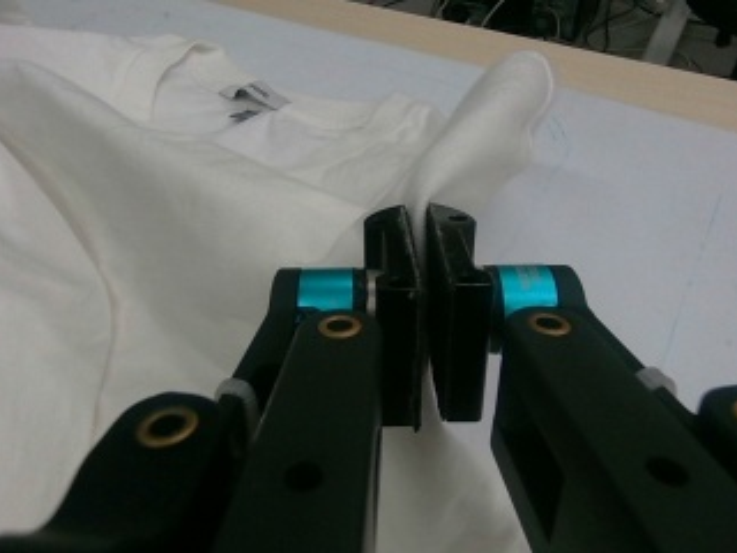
Measured from the camera, the spot at pixel (565,116) is 27.4 cm away.
Measured from the camera, the spot at pixel (289,374) is 6.5 cm away.
Measured from the camera, the spot at pixel (86,385) is 20.5 cm away.
Measured from the camera, the spot at pixel (546,390) is 6.4 cm away.
Measured from the camera, the spot at pixel (606,178) is 24.2 cm away.
Measured from the camera, the spot at pixel (323,58) is 34.1 cm away.
In camera coordinates, the spot at pixel (622,150) has a depth of 25.2 cm.
